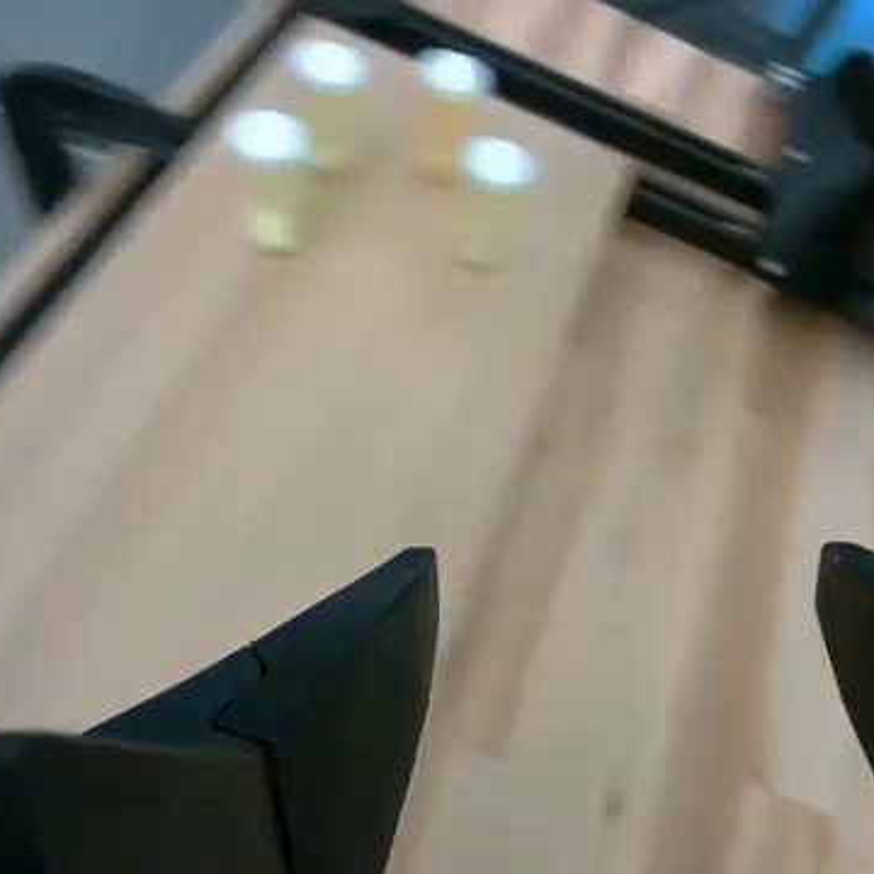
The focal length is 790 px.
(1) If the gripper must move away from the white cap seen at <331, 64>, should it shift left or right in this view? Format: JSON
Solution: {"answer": "right"}
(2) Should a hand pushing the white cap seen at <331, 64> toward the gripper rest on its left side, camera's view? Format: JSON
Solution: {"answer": "yes"}
